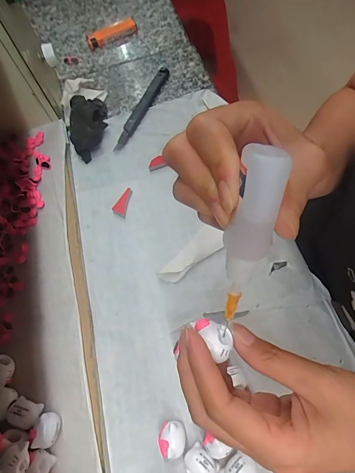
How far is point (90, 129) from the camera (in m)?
0.409
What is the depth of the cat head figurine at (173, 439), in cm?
27.1
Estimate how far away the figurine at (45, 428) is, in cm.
27.2
